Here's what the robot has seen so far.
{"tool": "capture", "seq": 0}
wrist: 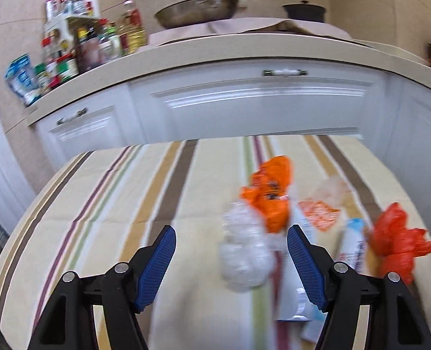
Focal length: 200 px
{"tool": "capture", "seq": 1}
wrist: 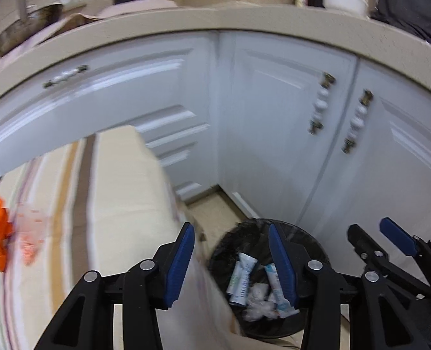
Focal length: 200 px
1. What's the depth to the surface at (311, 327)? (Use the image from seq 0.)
11cm
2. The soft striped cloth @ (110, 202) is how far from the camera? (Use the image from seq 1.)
20cm
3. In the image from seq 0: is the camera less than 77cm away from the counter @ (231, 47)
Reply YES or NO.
YES
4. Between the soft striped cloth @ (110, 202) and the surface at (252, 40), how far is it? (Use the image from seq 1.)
44cm
